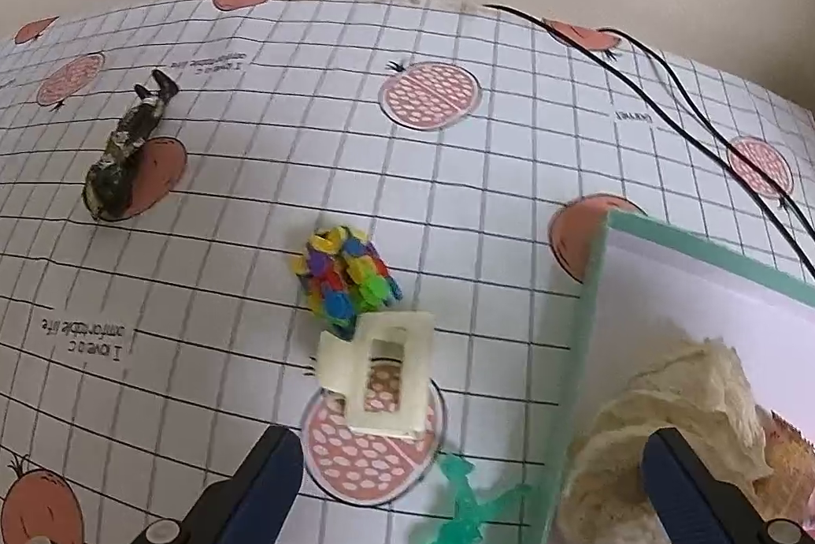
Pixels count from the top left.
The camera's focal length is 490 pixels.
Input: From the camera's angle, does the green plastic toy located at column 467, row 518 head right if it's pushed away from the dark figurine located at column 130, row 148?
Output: yes
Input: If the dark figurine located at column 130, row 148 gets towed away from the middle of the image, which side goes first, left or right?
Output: left
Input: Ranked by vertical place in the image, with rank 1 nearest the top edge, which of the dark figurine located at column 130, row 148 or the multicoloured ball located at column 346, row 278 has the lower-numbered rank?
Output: the dark figurine
